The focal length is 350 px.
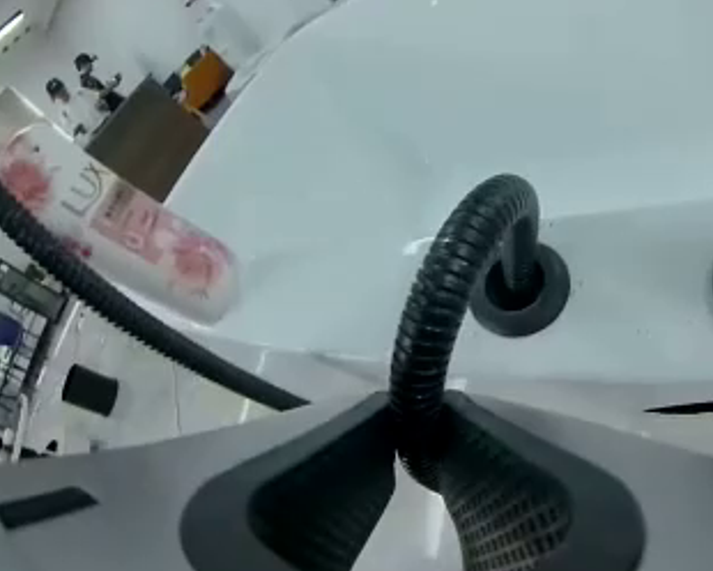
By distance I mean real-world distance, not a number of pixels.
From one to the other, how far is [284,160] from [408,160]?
13.77 inches

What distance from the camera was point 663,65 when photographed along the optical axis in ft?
1.328

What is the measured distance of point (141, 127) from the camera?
1176mm

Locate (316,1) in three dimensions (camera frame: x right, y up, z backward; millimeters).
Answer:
(-463, 2465, -2489)

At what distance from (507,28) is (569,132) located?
10.69 inches

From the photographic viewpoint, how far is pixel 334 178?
0.773m

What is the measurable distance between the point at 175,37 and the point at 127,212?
4.909 m

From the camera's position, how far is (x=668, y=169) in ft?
1.651

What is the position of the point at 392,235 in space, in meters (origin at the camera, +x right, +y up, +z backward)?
(0.088, 0.124, -0.865)

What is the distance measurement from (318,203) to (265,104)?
237mm

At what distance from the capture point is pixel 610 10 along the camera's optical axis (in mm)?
384

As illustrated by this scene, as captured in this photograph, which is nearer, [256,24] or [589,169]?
[589,169]

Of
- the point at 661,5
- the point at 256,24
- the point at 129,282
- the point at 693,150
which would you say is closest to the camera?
the point at 129,282

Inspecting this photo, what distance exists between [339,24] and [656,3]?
650mm

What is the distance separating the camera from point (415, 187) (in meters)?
0.900

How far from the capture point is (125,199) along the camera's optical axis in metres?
0.234

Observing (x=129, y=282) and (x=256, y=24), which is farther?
(x=256, y=24)

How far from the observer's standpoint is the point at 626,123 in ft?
1.744

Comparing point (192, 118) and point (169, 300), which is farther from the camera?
point (192, 118)

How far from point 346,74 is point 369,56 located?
0.082 meters

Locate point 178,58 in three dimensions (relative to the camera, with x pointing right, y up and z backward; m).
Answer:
(-2.457, 2.812, -3.826)

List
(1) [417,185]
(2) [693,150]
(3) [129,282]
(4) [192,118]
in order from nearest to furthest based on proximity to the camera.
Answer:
(3) [129,282] → (2) [693,150] → (1) [417,185] → (4) [192,118]

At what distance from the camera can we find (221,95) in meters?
3.840
